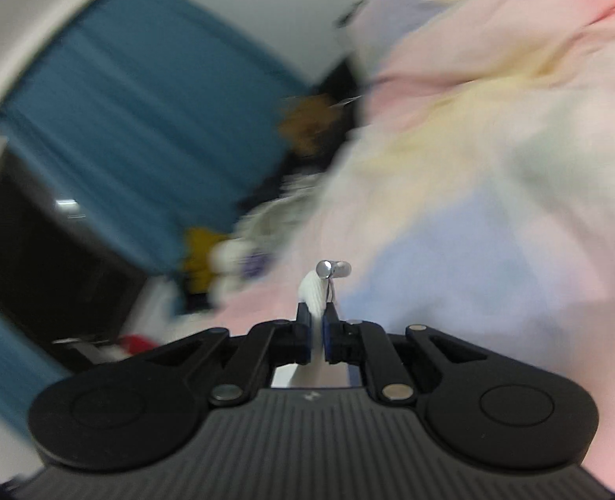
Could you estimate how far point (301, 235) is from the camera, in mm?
534 mm

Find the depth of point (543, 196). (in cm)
19.3 cm

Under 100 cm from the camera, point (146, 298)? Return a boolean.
false

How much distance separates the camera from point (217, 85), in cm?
146.0 cm

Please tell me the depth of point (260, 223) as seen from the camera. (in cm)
109.6 cm

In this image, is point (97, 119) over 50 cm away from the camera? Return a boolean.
true

